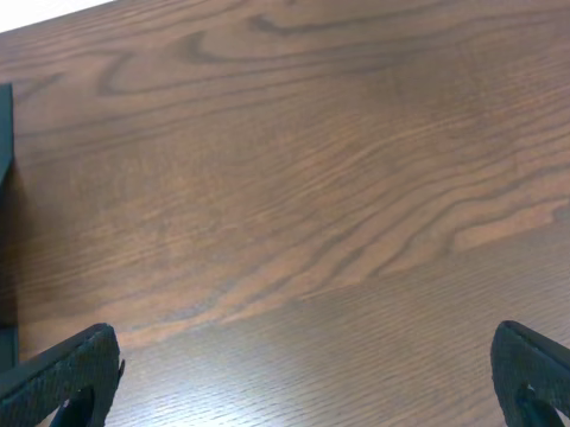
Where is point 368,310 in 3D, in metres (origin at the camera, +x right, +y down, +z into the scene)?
(0.076, 0.087, 0.343)

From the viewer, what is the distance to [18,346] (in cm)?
36.0

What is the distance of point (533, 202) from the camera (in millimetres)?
347

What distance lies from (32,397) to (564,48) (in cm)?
48.0

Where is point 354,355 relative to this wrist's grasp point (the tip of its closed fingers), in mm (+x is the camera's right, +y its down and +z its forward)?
(58, 91, 244)

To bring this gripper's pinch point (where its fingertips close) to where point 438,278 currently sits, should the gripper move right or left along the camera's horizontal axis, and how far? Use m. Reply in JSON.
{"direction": "right", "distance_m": 0.136}

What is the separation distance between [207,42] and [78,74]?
13.4cm

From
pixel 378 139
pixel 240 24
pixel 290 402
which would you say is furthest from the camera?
pixel 240 24

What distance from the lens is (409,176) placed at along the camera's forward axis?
14.10 inches

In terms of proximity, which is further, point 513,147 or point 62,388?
point 513,147

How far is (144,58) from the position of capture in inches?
15.48

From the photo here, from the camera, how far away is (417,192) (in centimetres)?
35.5

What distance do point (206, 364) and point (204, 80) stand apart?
27.1 centimetres

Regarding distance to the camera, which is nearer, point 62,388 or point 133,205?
point 62,388

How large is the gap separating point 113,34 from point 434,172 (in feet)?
1.15

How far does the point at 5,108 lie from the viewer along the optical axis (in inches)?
15.55

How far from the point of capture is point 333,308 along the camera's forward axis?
1.134ft

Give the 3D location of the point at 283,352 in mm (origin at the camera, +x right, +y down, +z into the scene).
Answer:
(-1, 124, 343)

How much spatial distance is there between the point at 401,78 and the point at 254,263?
0.23 metres

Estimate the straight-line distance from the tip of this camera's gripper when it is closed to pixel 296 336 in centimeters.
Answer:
26.1

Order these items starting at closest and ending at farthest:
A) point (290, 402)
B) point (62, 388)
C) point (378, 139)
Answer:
1. point (62, 388)
2. point (290, 402)
3. point (378, 139)

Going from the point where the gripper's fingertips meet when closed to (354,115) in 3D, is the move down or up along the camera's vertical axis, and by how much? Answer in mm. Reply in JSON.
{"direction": "up", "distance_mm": 129}

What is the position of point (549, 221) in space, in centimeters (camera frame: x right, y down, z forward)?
(24.4, 0.7, 34.4)

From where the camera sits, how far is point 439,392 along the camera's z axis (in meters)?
0.33

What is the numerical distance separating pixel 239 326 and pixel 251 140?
0.17 metres

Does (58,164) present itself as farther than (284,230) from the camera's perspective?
Yes

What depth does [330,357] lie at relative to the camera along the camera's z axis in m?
0.34
